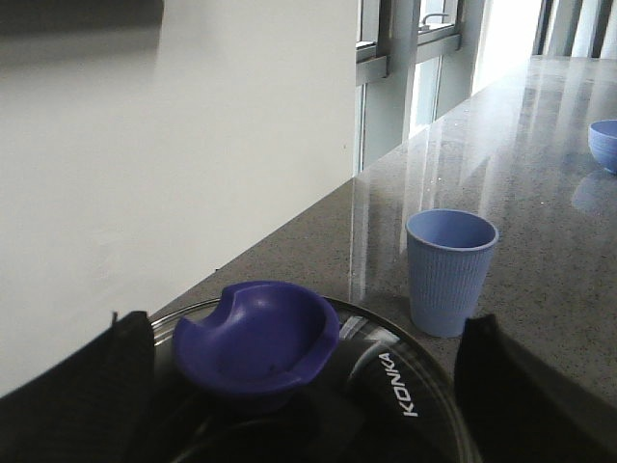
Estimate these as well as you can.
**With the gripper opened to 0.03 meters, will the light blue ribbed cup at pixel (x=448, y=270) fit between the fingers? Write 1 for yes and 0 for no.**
0

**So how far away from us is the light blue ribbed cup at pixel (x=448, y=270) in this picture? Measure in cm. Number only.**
42.7

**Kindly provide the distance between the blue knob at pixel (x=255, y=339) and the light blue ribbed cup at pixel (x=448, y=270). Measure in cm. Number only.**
28.4

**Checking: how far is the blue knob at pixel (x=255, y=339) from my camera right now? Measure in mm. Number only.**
183

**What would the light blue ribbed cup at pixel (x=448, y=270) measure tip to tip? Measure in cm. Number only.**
12.6

